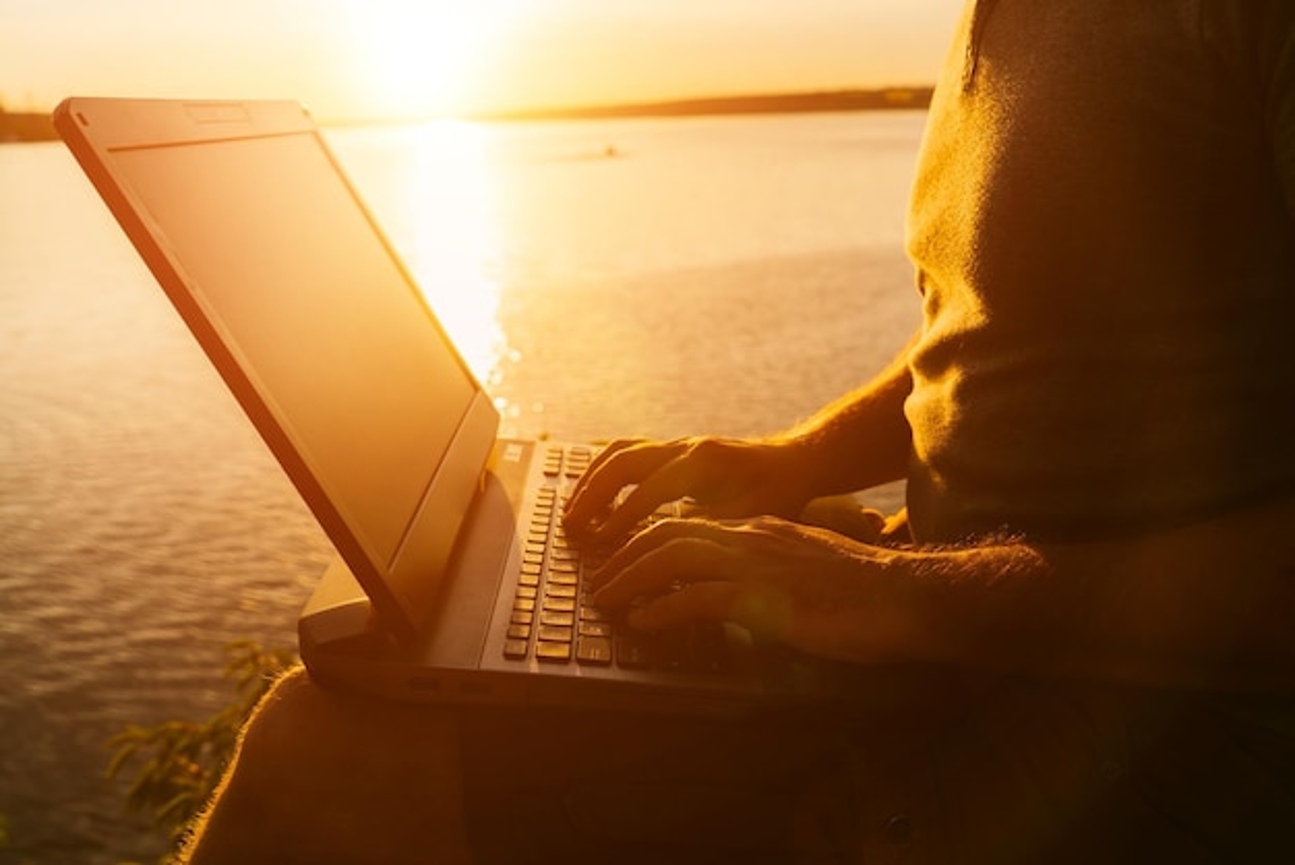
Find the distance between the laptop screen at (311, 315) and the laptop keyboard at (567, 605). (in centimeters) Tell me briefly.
17.9 cm
